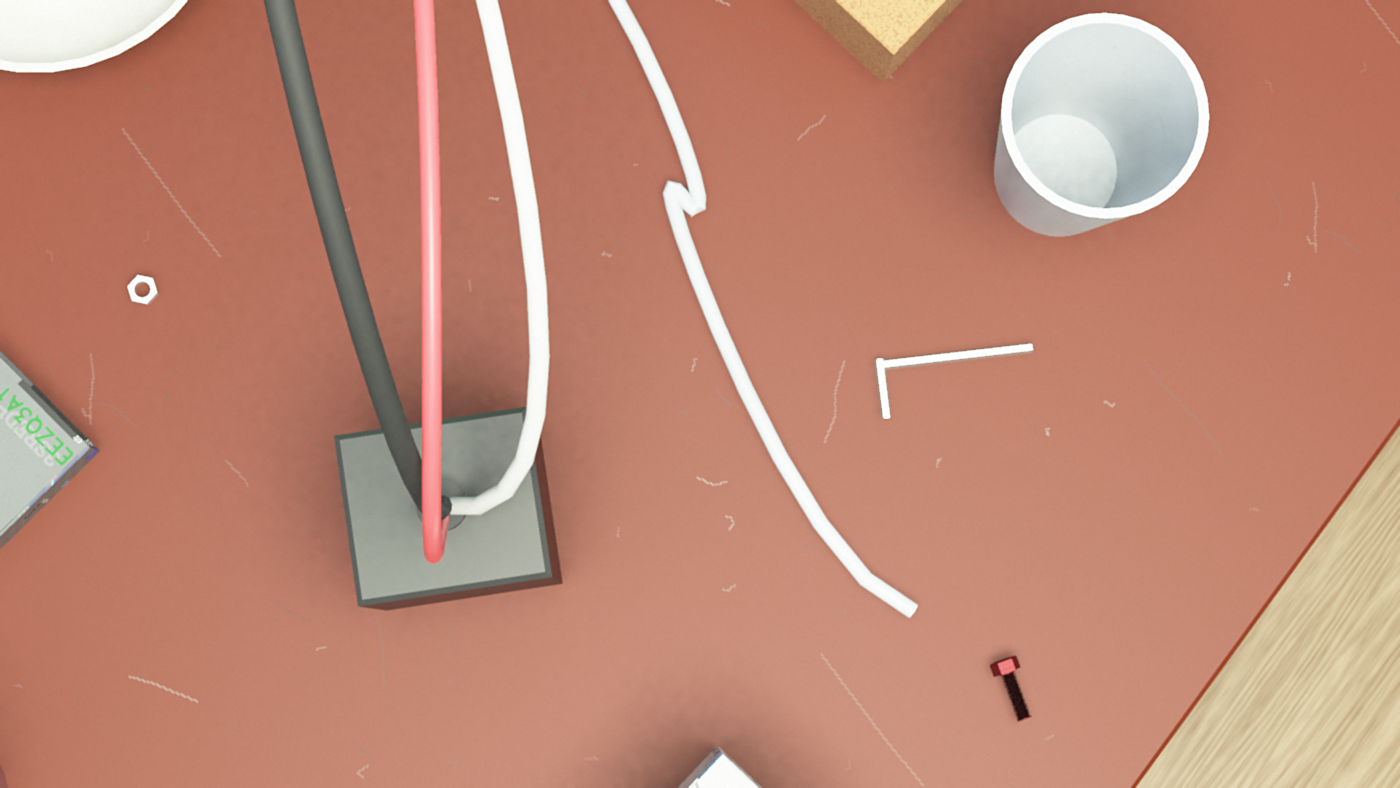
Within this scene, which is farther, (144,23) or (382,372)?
(144,23)

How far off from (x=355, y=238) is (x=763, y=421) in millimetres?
169

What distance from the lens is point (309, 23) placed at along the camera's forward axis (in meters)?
1.073

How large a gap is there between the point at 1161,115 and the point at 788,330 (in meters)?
0.163

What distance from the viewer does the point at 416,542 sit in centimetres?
95.3

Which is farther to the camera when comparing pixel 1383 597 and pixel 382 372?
pixel 1383 597

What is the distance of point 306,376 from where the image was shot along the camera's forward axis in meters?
1.061

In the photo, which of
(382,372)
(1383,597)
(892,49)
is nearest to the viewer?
(382,372)

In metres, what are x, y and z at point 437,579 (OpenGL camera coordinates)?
(-0.089, -0.063, -0.952)

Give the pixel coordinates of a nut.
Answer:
(137, 283)

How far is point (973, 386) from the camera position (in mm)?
1063

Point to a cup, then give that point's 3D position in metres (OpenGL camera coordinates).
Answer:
[1097, 124], at (0.150, 0.102, -1.065)

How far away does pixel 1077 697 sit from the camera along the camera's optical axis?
1.053 meters

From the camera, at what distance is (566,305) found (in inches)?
41.89

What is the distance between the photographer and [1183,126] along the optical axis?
97.7 centimetres

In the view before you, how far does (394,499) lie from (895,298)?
0.727 feet

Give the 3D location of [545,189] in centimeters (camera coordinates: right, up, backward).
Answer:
(-5.9, 7.8, -106.8)

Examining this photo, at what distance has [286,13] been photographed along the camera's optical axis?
726 millimetres

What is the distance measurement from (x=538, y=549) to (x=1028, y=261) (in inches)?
9.29
